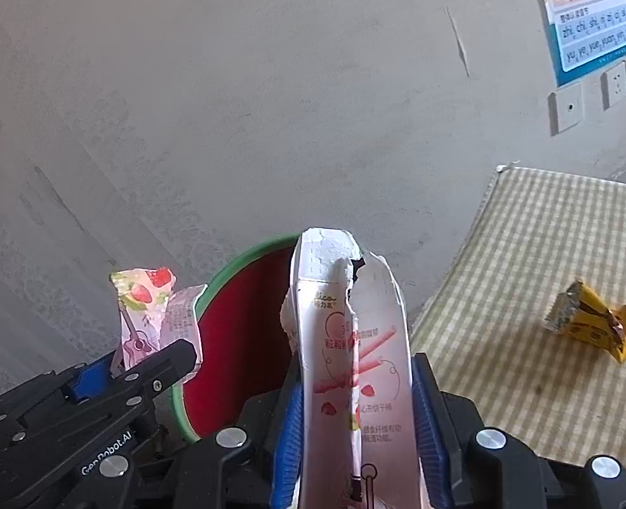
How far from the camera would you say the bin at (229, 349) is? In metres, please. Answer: approximately 0.451 m
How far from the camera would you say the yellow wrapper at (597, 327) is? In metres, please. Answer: approximately 0.207 m
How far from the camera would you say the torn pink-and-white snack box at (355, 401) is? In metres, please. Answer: approximately 0.095 m
